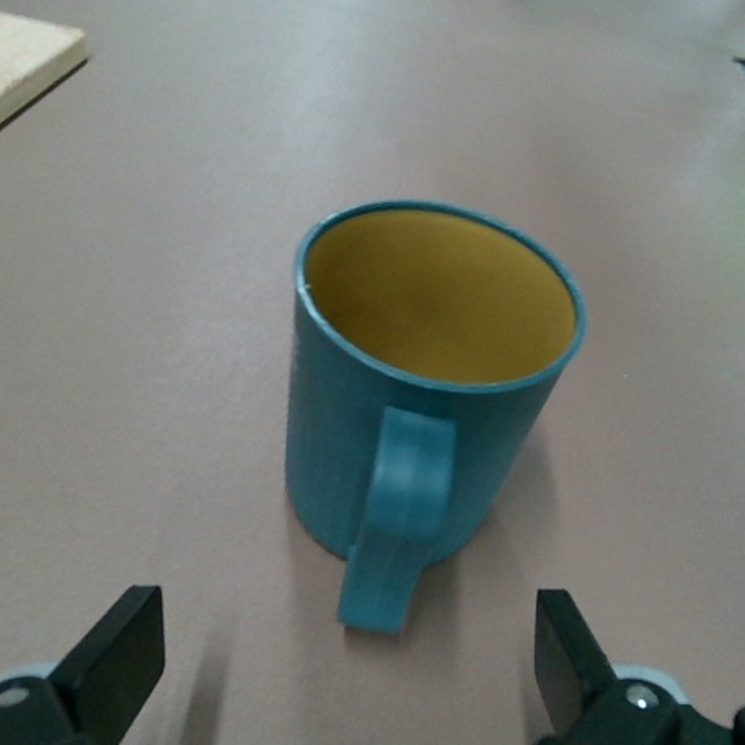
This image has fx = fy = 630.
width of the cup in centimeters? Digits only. 6.9
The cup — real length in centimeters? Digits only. 11.5
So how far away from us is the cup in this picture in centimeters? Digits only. 22.1
